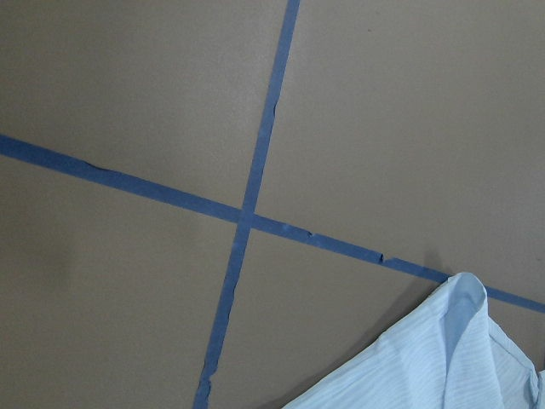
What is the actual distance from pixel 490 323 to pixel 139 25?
39.2cm

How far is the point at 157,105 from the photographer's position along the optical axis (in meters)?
0.237

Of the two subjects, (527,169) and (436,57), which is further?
(527,169)

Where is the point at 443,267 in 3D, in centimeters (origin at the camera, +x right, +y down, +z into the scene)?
(15.2, 5.4, 35.3)

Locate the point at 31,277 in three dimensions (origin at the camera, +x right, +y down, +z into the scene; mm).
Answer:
(-122, 36, 199)

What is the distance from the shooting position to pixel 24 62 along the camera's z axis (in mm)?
205

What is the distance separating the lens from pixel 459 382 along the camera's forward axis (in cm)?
34.1

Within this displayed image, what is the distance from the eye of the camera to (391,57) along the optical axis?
1.121ft

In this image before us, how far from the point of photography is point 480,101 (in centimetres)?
40.1

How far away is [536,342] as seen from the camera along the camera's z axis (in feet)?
1.379

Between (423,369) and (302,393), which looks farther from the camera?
(423,369)

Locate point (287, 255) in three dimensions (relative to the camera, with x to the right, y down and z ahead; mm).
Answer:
(10, 33, 274)

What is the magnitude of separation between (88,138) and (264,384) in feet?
0.609

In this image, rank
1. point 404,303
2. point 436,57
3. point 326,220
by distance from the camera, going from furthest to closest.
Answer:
1. point 436,57
2. point 404,303
3. point 326,220

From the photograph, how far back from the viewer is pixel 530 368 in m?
0.410

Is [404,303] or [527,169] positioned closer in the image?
[404,303]

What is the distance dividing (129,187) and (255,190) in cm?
8.0

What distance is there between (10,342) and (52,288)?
0.100ft

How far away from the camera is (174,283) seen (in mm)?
235

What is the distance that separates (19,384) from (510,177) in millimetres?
447

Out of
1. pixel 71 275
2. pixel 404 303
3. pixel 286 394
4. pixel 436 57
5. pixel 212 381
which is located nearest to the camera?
pixel 71 275

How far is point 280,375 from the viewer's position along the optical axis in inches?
10.41

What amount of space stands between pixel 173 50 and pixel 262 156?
86mm
